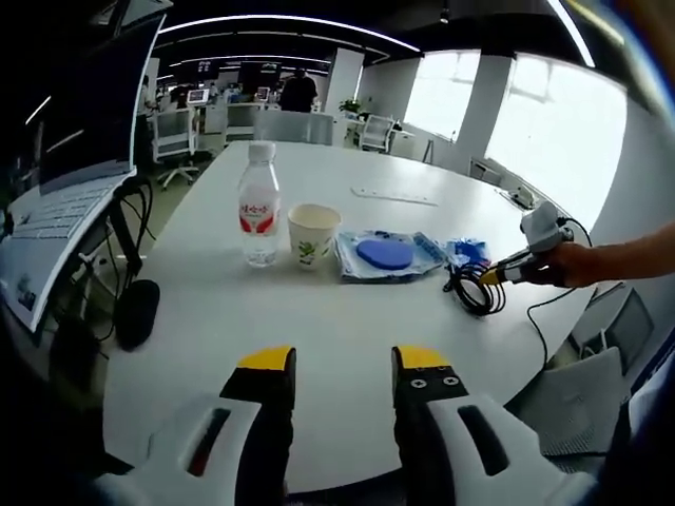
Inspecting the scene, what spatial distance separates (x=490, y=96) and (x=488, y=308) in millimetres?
3337

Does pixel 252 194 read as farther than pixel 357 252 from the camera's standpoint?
No

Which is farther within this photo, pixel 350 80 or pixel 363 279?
pixel 350 80

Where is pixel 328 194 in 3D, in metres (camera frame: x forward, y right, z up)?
(0.559, -0.041, 0.144)

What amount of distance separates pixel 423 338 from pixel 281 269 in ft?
0.73

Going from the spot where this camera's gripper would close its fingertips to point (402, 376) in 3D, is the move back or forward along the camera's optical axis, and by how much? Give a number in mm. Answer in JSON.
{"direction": "back", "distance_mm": 44}

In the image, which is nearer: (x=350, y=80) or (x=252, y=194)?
(x=252, y=194)

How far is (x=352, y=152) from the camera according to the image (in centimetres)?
103.8

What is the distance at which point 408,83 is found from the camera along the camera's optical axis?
3.74 meters

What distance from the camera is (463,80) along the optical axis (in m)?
2.45

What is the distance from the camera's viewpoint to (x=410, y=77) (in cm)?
363.9

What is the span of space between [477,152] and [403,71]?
10.246 feet

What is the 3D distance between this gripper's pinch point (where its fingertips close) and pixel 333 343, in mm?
131

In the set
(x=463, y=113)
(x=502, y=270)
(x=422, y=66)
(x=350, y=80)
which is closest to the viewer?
(x=502, y=270)

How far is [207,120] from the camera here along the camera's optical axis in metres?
3.67

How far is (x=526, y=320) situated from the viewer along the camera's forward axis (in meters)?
0.32

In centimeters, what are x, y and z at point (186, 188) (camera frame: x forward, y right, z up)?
(193.3, -174.6, 69.0)

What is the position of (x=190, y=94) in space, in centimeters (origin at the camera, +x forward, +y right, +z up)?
(196.8, -217.3, 220.4)

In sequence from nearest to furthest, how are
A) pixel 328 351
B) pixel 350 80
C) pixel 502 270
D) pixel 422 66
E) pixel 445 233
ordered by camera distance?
1. pixel 328 351
2. pixel 502 270
3. pixel 445 233
4. pixel 422 66
5. pixel 350 80

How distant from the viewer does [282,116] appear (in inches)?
37.79

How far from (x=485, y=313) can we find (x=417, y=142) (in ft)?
13.63

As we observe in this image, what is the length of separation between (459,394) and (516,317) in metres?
0.41

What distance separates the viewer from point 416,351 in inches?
3.93

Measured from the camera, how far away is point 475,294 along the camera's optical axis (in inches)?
14.23

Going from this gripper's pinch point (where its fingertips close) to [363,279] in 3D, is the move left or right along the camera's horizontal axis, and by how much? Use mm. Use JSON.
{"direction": "right", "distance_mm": 31}

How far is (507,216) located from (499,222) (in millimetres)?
228

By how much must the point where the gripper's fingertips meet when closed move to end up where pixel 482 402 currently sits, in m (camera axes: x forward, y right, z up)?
(-0.071, 0.051, -0.003)
